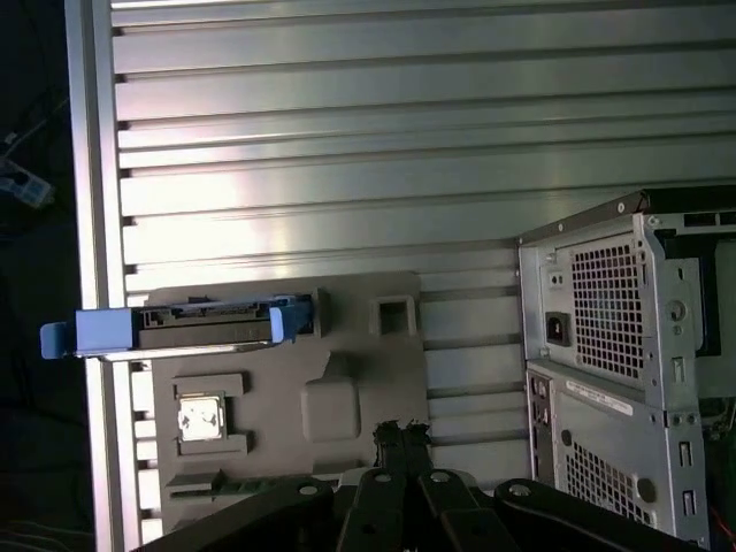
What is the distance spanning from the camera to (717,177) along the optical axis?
15.03 inches

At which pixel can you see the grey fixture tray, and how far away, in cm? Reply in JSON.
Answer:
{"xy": [345, 345], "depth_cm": 36.4}

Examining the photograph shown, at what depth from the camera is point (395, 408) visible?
1.196ft

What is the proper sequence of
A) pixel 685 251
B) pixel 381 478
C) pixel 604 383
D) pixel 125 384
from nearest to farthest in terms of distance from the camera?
pixel 381 478 < pixel 685 251 < pixel 604 383 < pixel 125 384

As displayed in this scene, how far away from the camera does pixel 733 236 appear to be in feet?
0.702

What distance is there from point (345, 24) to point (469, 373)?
307mm

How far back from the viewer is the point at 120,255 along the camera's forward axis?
0.367 m

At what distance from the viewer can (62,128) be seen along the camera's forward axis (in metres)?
1.166

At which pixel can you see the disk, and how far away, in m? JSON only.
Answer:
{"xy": [184, 328], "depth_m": 0.215}

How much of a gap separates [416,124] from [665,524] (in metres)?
0.311

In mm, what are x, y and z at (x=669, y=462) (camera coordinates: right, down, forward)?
(135, 81, 202)

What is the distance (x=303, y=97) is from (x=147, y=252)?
0.180m

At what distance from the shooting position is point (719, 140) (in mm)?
383

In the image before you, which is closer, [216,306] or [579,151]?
[216,306]

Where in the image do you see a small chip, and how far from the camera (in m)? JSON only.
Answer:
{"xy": [201, 416], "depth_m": 0.345}

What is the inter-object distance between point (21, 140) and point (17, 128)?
0.112 feet

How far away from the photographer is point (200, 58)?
1.224 feet

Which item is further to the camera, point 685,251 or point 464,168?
point 464,168

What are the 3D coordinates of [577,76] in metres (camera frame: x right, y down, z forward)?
(0.178, -0.173, 0.381)

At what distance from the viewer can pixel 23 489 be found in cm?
113.9
